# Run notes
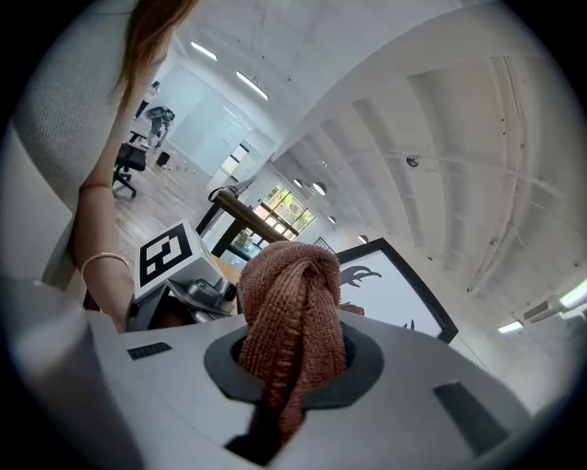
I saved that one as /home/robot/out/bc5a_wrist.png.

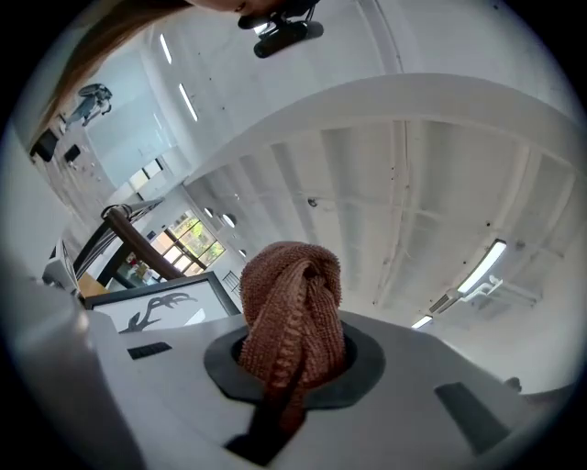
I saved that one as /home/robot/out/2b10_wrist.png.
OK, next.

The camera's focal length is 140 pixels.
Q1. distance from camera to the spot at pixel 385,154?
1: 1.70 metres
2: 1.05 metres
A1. 1

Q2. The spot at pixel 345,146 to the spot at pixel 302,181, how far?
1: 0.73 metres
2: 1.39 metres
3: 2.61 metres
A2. 2

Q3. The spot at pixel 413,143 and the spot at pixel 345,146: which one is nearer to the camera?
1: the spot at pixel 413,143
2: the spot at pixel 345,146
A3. 1

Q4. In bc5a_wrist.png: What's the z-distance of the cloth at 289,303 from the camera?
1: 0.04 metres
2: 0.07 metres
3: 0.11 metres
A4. 2

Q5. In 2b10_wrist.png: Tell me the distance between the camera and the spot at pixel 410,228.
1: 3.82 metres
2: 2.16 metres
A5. 2

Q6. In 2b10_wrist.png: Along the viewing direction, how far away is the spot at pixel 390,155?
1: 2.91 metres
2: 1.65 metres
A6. 2

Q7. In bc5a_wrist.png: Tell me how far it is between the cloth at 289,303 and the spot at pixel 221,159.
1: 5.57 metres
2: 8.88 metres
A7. 1

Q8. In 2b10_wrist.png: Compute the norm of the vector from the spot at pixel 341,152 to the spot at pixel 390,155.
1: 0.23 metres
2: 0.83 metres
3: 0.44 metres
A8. 2

